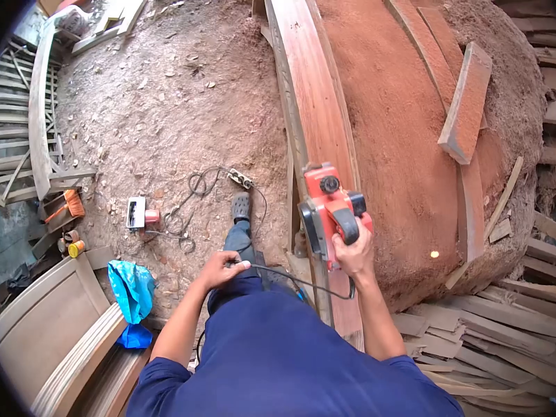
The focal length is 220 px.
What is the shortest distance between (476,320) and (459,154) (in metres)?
1.525

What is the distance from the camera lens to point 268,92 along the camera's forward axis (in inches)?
44.93

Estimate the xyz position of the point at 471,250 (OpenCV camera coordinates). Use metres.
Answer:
(0.786, 0.176, 0.595)

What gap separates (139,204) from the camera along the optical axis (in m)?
1.205

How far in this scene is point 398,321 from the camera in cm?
111.2

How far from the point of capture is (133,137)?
1.174 metres

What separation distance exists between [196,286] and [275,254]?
97.0cm

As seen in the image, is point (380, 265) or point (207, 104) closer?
point (380, 265)

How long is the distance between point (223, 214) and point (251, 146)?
0.472m

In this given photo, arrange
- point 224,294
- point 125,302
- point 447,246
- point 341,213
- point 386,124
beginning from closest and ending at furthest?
point 341,213, point 224,294, point 386,124, point 447,246, point 125,302

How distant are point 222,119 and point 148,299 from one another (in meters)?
1.351

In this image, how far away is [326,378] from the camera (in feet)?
0.590

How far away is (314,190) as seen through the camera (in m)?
0.480

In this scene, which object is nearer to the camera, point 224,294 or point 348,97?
point 224,294

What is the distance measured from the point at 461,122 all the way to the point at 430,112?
0.122 metres

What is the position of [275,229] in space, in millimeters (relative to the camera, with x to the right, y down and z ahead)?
(-17, 139, 1390)

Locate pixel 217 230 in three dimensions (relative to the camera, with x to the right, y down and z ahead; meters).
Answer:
(-0.399, 0.148, 1.382)

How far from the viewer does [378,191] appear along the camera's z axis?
0.726 meters

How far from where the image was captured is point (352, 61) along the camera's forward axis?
0.609 meters

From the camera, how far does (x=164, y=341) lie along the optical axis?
330 mm

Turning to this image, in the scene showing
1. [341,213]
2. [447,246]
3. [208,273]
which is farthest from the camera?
[447,246]

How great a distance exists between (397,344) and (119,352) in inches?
67.66

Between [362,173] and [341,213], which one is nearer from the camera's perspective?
[341,213]
